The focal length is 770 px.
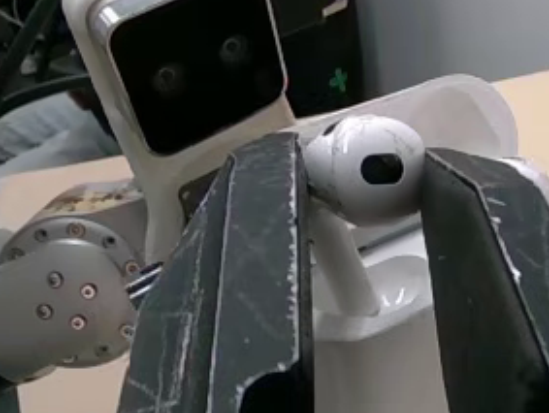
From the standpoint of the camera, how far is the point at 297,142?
9.9 cm

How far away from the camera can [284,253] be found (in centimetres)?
6.9

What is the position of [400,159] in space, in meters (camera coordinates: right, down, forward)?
(0.016, -0.006, 0.097)

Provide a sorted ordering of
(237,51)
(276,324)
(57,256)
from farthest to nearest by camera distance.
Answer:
(57,256) > (237,51) > (276,324)

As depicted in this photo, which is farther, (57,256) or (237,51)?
(57,256)

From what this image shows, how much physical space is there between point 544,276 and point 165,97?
5.22 inches

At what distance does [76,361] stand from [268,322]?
0.233 m

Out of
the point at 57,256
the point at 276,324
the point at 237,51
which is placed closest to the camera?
the point at 276,324

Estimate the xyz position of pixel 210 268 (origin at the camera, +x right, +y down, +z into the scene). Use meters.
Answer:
(-0.006, 0.005, 0.069)

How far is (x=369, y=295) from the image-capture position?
127 millimetres

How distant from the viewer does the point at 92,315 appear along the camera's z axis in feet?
0.866

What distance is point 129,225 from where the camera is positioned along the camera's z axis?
0.263m

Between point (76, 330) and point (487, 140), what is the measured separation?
16.0 cm

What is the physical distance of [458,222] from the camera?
0.081 metres

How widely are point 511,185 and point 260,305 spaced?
0.103 feet

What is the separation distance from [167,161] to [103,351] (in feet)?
0.345

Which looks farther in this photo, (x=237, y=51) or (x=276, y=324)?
(x=237, y=51)

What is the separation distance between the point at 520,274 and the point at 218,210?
0.029m

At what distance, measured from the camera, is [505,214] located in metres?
0.074

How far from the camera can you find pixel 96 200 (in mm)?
271

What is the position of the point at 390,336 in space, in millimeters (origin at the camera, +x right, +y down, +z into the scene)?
(19, 20, 124)

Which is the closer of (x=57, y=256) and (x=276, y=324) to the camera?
(x=276, y=324)

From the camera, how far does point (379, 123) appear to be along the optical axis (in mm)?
99
